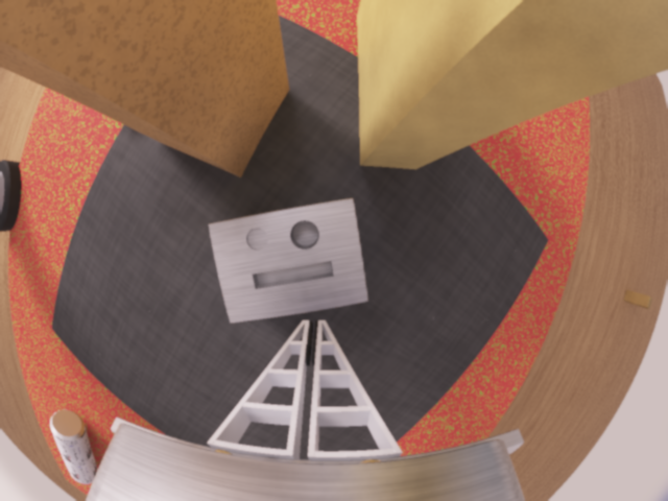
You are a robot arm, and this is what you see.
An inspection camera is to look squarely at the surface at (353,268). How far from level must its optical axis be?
90 deg
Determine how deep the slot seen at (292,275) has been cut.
1 cm
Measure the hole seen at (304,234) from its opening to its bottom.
2 cm
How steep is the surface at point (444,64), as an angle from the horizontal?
90 deg
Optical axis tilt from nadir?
8 deg
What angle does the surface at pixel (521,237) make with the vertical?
90 deg
